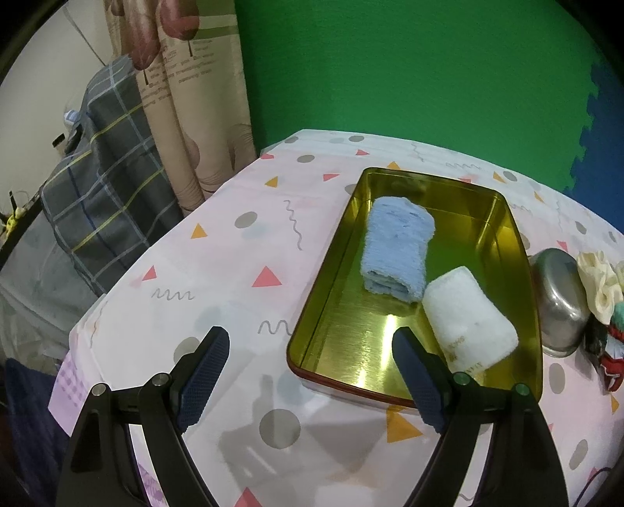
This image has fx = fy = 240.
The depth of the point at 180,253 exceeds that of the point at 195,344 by 8.6 cm.
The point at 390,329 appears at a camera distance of 18.3 cm.
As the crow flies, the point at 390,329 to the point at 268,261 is 13.9 cm.
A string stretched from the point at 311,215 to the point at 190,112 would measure 30.0 cm.
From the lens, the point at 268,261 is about 24.8 cm away.
